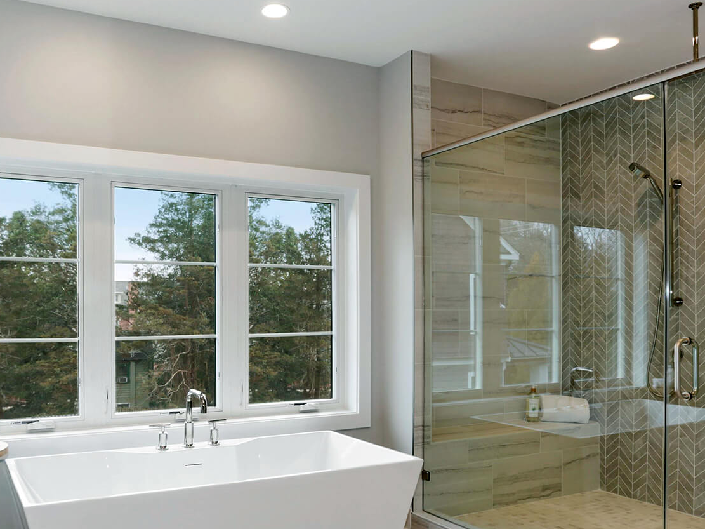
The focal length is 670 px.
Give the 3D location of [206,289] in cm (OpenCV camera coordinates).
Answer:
(-82, 14, 363)

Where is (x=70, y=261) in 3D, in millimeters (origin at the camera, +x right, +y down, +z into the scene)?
(-1434, -16, 3231)

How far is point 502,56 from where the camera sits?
4130 mm

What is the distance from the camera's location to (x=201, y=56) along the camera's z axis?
3587 millimetres

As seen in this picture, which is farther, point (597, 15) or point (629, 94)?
point (597, 15)

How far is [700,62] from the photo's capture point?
9.14ft

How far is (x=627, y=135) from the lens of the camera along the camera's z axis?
3044 mm

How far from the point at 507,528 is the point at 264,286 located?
180cm

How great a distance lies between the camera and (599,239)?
124 inches

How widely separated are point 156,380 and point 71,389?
452 millimetres

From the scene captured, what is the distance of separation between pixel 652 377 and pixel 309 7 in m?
2.29

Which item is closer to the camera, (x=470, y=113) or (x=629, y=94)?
(x=629, y=94)

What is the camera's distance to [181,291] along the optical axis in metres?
3.54

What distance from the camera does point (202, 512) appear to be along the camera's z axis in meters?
2.40

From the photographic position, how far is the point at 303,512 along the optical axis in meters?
2.65

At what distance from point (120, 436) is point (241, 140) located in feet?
5.63

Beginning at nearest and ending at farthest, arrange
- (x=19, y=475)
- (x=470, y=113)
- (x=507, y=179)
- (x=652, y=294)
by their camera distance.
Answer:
(x=19, y=475), (x=652, y=294), (x=507, y=179), (x=470, y=113)

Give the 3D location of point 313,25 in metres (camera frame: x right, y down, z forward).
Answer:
(-0.22, -1.23, 3.58)

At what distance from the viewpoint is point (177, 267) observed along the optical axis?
355 centimetres

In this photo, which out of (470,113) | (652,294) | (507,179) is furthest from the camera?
(470,113)

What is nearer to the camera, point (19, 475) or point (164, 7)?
point (19, 475)

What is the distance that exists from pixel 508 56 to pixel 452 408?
205 cm

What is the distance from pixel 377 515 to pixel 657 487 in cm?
114
